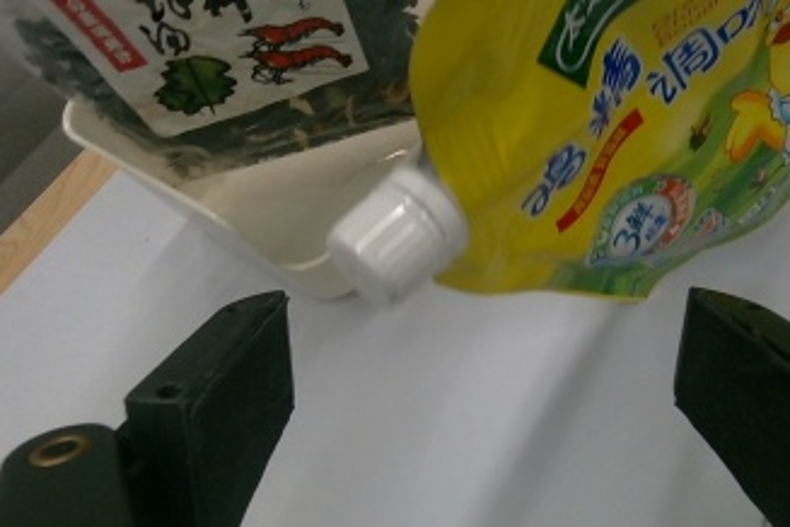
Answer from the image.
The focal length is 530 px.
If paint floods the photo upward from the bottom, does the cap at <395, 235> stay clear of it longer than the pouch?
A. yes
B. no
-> B
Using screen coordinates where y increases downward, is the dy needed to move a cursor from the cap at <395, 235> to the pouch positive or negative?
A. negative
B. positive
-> A
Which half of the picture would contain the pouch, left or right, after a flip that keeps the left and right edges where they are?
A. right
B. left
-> A
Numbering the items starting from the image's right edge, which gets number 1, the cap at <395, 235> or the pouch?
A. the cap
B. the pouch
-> B
